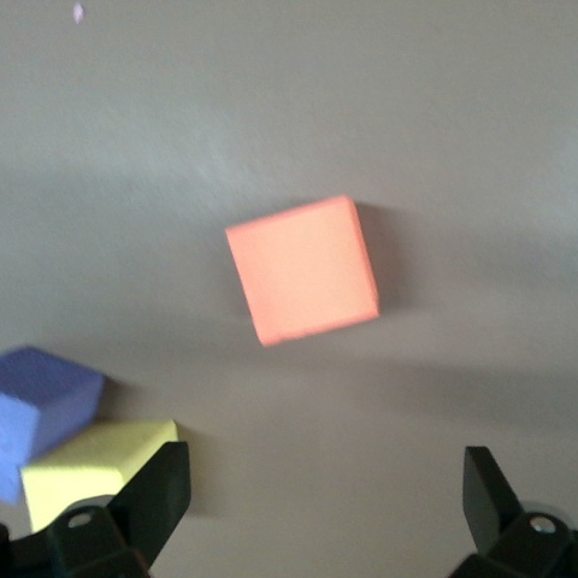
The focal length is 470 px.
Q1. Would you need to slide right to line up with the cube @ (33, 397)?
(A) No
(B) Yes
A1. A

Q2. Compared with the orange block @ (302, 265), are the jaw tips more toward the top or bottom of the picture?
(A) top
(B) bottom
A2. B

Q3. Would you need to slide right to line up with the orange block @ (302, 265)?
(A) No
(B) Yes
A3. A

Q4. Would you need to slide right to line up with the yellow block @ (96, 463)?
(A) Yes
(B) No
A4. B

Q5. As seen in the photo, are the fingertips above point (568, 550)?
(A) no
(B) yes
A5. B

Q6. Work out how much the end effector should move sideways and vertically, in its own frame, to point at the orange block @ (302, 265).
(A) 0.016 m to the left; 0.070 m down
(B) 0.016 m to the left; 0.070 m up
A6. B

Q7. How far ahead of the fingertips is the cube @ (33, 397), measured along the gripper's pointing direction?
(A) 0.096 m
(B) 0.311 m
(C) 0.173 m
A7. A

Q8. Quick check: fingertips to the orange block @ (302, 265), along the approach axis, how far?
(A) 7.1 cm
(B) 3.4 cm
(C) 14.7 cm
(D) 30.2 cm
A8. A

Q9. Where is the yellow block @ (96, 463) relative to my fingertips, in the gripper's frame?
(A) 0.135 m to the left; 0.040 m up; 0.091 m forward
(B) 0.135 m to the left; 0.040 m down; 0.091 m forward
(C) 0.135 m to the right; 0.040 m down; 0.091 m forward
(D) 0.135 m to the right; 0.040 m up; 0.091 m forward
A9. B

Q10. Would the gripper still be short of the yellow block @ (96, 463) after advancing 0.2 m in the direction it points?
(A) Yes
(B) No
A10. B

